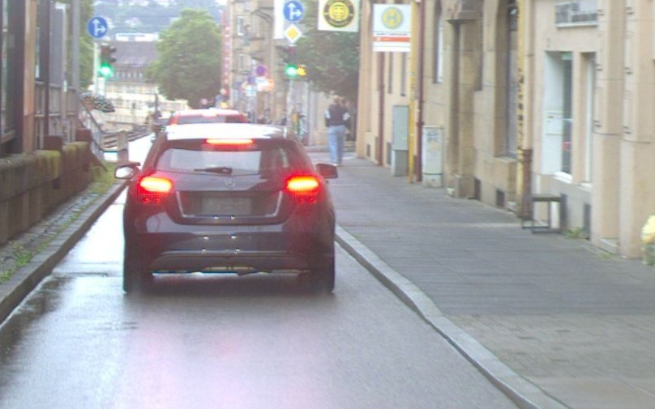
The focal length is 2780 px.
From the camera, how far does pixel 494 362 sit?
17.7 metres

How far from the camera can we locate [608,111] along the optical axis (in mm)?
32372

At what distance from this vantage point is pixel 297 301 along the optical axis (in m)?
22.6

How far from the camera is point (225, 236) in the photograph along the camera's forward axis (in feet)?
73.3

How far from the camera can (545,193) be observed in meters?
37.3

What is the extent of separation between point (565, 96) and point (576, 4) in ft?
5.49

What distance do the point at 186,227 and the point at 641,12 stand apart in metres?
8.45

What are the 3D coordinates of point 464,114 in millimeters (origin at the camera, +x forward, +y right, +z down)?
(50967, 2508, -1648)

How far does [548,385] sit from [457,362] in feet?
5.93

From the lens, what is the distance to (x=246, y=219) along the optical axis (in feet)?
73.3

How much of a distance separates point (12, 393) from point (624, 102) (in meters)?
14.7

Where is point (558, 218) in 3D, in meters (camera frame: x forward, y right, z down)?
(36.34, 3.02, 0.18)

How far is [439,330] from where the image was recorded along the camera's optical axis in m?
20.6

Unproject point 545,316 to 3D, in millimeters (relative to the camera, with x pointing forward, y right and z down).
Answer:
(21241, 1665, 853)

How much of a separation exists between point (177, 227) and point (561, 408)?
810 cm

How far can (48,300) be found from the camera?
2270cm

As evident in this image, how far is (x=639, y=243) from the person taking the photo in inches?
1155
